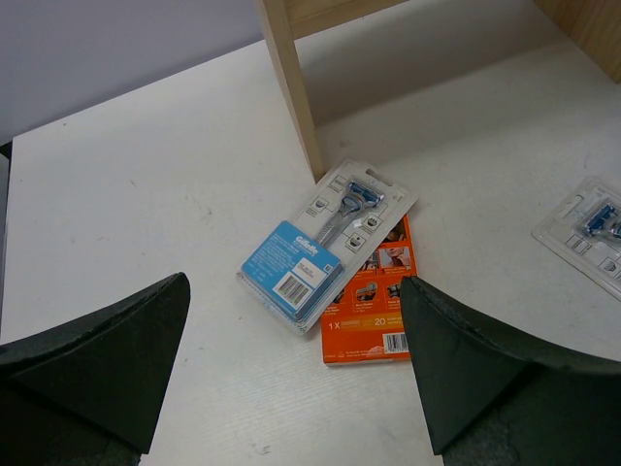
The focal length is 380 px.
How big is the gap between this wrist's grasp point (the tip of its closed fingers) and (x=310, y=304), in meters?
0.223

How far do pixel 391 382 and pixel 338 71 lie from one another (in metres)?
0.422

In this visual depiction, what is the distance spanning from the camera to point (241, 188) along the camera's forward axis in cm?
48.7

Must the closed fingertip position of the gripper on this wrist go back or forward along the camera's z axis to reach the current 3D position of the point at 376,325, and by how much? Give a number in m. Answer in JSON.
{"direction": "forward", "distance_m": 0.209}

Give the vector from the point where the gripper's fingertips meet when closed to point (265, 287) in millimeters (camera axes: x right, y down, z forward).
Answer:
(-37, 32, 226)

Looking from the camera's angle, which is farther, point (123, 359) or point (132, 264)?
point (132, 264)

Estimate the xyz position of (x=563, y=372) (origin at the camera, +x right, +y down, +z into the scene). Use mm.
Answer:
(38, 20, 57)

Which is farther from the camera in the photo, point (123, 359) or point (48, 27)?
point (48, 27)

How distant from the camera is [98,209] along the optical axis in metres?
0.517

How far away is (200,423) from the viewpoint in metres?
0.372

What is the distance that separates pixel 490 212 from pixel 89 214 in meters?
0.506

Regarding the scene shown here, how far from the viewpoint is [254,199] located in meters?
0.477

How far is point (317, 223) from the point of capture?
411 mm

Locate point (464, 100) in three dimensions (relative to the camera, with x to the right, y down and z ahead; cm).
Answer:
(20.0, -17.5, 48.5)

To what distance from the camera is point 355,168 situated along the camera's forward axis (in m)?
0.441

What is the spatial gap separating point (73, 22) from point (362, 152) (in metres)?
0.429

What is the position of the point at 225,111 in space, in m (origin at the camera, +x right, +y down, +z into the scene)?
(-0.120, -0.183, 0.554)

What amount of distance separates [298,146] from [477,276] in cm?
27.0

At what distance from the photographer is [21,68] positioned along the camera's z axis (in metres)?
0.538

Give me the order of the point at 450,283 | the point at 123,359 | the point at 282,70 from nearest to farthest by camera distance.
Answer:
the point at 123,359, the point at 282,70, the point at 450,283

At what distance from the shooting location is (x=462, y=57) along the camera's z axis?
517 millimetres

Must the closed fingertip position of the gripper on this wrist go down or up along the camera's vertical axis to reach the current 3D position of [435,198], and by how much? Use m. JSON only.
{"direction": "up", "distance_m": 0.061}

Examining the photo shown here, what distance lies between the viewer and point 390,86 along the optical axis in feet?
1.695

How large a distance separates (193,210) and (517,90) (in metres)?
0.437

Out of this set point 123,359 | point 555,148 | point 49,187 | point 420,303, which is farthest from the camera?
point 49,187

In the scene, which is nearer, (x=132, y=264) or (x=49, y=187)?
(x=132, y=264)

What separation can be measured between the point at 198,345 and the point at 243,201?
0.179 meters
